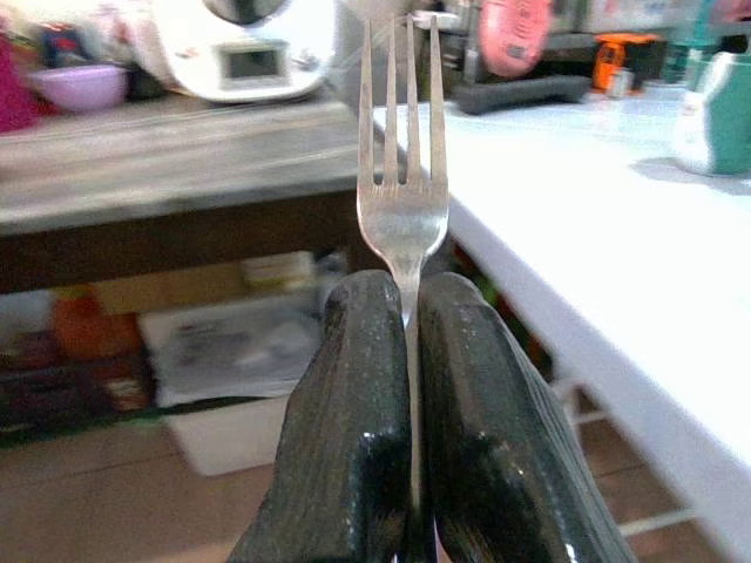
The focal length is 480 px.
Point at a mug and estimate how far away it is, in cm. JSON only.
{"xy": [712, 126], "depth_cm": 41.6}
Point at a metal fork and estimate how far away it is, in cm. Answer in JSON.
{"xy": [403, 217], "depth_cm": 11.8}
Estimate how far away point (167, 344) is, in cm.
98.7
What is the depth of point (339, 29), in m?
0.82
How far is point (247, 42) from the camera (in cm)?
79.6
